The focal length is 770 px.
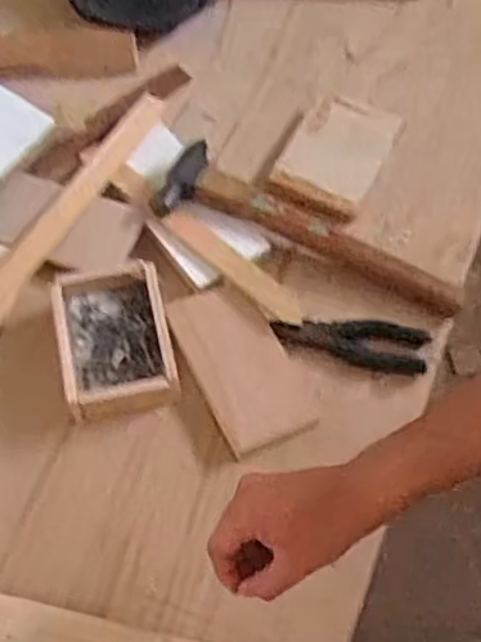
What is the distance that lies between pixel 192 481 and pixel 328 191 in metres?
0.324

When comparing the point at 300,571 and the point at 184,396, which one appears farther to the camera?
the point at 184,396

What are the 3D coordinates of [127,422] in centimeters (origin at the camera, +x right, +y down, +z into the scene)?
(-9.9, 9.0, 66.8)

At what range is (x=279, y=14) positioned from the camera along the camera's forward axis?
93.5cm

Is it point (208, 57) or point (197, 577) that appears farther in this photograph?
point (208, 57)

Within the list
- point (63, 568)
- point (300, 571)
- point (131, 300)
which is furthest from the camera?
point (131, 300)

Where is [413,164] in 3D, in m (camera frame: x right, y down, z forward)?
(0.180, -0.160, 0.838)

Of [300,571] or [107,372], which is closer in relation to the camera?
[300,571]

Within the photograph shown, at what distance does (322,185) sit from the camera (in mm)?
794

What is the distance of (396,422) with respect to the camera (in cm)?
67.4

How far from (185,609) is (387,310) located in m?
0.328

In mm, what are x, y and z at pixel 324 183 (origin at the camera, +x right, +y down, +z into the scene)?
(83, -133, 794)

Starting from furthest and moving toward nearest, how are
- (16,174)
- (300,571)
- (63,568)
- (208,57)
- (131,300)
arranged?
(208,57) → (16,174) → (131,300) → (63,568) → (300,571)

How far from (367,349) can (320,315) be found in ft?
0.175

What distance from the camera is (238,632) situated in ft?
1.965

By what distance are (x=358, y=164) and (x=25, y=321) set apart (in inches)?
14.56

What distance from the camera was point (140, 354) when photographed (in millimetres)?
684

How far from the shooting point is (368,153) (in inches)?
32.50

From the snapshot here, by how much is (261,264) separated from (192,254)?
66 millimetres

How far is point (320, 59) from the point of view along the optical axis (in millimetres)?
901

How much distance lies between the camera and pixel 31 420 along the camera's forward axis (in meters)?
0.676

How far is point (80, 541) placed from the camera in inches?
24.70

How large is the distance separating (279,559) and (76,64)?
63.0 cm
